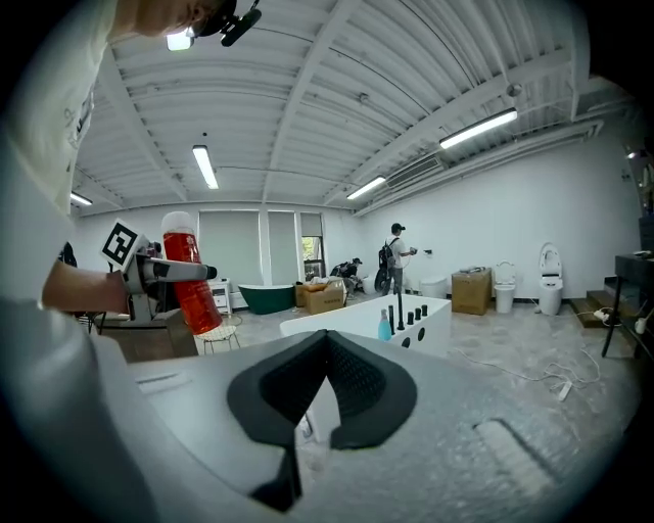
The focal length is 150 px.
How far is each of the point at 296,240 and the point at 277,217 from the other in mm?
819

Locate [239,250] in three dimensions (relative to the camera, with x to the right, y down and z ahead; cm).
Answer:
(-217.1, -23.4, 353.8)

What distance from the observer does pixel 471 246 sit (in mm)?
2295

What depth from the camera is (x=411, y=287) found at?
3.585 m

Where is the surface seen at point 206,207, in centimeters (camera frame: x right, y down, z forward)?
(-297.8, -129.6, 316.6)

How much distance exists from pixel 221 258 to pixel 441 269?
5.046 meters

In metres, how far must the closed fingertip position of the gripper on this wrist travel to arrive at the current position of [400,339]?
0.959

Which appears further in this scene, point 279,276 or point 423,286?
point 279,276

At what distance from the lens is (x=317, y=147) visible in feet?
6.843

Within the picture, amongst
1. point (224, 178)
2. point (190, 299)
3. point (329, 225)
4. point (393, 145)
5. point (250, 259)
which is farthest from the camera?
point (329, 225)

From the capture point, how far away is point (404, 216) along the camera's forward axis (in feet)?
11.915

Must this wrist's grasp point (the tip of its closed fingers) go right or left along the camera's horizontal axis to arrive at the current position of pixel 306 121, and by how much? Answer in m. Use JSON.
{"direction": "left", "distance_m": 0.261}

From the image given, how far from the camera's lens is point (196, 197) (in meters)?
2.815

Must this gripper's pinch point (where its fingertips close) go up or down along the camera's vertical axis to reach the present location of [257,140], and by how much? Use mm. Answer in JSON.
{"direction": "up", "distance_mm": 1731}

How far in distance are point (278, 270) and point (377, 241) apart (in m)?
2.964

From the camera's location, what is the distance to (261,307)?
3.007 m

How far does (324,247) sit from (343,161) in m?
2.426

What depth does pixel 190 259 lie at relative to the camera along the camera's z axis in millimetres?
201

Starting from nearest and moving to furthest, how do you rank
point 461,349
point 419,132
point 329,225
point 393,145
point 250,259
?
point 461,349, point 419,132, point 393,145, point 250,259, point 329,225

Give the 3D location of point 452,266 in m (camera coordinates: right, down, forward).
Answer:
(2.543, 0.120, 2.666)

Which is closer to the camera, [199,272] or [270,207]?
[199,272]

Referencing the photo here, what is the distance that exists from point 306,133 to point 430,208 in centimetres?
291.5

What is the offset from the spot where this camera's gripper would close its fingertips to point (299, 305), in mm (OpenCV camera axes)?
(-614, 983, 3294)

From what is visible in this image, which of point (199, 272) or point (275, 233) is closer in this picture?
point (199, 272)

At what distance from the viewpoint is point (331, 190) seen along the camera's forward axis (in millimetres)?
3681

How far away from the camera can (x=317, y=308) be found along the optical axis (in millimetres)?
2929

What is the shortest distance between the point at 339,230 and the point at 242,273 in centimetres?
297.7
